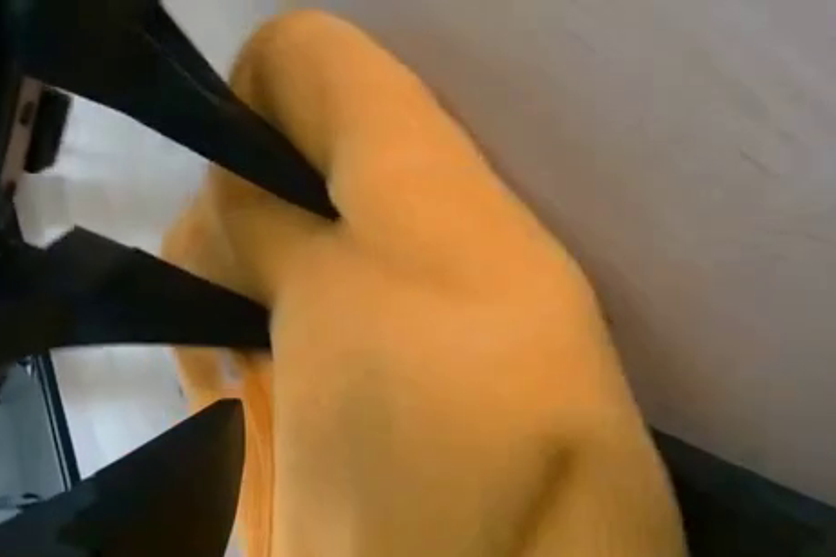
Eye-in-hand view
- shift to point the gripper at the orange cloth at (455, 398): Right: 3 mm and up: 15 mm
